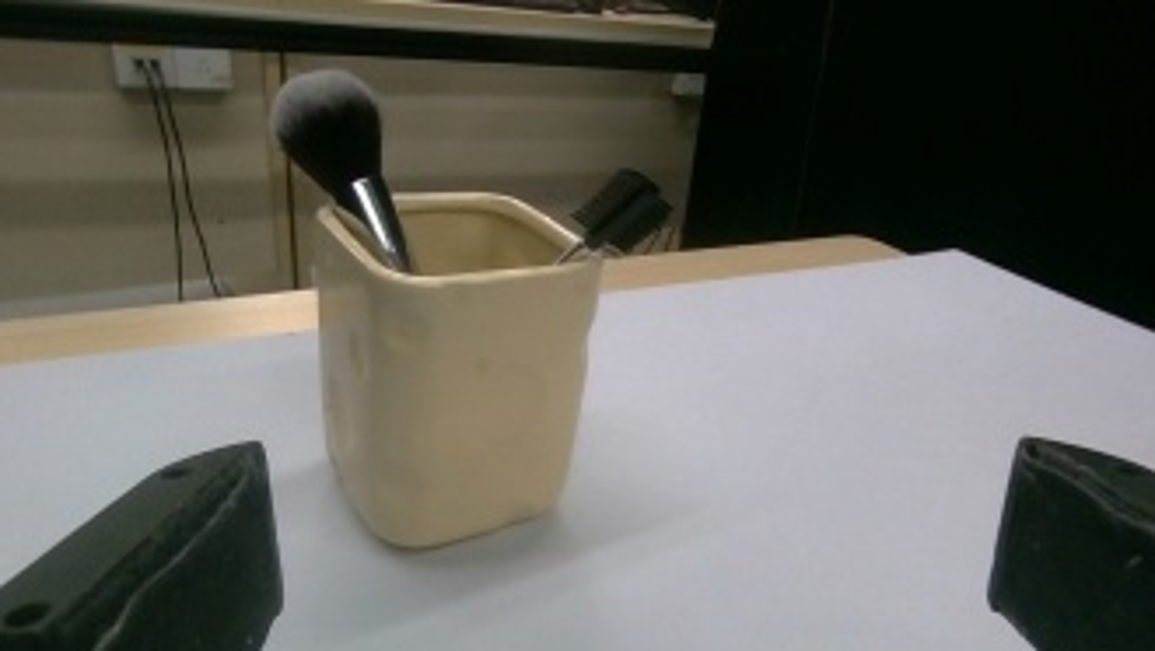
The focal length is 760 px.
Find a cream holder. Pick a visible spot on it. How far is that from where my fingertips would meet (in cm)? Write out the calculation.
Where the fingertips would meet: pixel (627, 463), depth ≈ 11.2 cm
Cream holder: pixel (449, 341), depth ≈ 22.8 cm
Forward = object depth − fingertip depth = 22.8 − 11.2 = 11.6 cm
Right of the fingertips ≈ -4.2 cm
Down from the fingertips ≈ -3.0 cm
Distance = √(forward² + right² + down²) = √(11.6² + (-4.2)² + (-3.0)²) = 12.7 cm
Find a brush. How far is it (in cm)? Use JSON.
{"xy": [327, 117], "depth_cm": 24.2}
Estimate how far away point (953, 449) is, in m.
0.391
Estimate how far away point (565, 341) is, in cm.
25.4
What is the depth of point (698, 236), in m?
1.552
